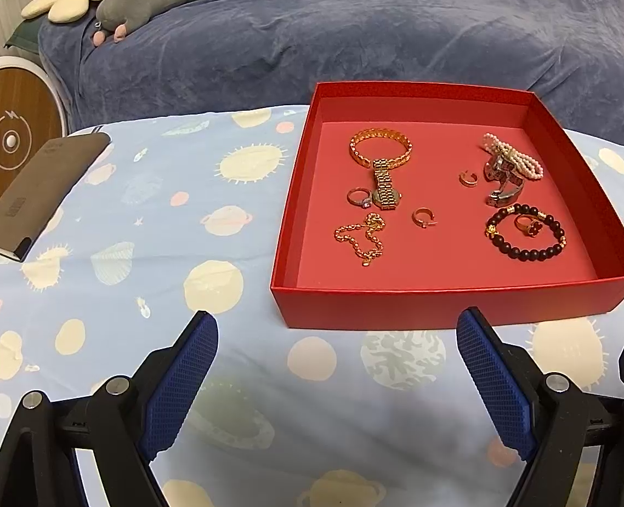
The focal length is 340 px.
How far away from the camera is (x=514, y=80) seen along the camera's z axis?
602 millimetres

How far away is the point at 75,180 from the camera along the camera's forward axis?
339 millimetres

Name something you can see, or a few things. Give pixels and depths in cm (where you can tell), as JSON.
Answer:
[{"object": "gold chain", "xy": [362, 235]}, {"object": "dark bead bracelet", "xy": [526, 232]}, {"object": "pearl bracelet", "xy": [512, 155]}, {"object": "gold bangle", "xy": [381, 147]}, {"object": "gold watch", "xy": [385, 186], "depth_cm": 26.9}, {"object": "red tray", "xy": [452, 309]}]

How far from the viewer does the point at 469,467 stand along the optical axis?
0.145 meters

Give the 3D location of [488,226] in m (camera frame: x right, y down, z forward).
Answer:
(0.138, -0.020, 0.241)

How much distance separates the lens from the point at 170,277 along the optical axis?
0.800 ft

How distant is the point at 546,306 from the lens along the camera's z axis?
170mm

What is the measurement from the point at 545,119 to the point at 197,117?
399 millimetres

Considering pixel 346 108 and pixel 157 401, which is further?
pixel 346 108

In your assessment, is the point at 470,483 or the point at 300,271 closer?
the point at 470,483

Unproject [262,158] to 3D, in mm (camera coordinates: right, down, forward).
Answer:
(-49, -92, 321)

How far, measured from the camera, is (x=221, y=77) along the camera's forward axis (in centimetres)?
74.6

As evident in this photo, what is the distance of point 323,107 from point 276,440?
306 millimetres

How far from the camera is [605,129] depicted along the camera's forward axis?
587 millimetres

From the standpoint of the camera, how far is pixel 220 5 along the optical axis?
0.778 metres

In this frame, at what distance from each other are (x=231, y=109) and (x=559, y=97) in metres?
0.830

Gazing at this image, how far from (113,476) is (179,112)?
94.7 cm

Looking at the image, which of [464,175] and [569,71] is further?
[569,71]
